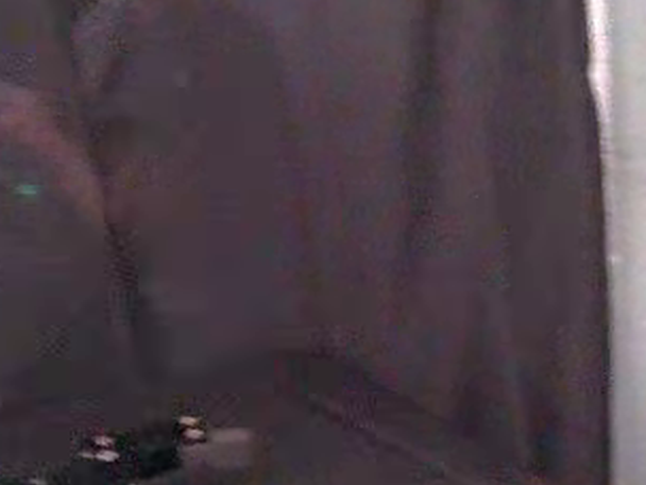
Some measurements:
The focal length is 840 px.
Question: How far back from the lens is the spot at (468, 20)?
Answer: 83.3 centimetres

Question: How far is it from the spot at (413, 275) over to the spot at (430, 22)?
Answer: 26.1 centimetres

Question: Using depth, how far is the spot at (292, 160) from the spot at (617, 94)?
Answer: 33.9 centimetres

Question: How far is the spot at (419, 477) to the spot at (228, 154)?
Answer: 38.0 centimetres

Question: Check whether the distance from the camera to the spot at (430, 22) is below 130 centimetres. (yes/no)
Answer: yes

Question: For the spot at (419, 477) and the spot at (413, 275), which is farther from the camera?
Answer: the spot at (413, 275)

